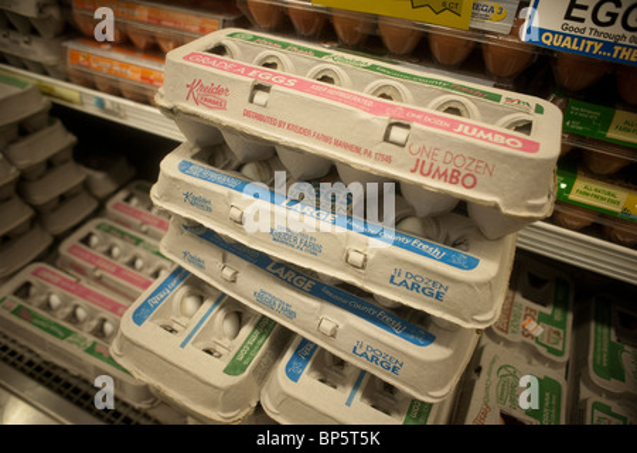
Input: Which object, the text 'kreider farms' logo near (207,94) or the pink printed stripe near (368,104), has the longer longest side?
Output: The pink printed stripe
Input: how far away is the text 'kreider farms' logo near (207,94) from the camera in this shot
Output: ~41.2 cm
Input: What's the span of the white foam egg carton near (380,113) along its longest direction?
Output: ~30.9 cm
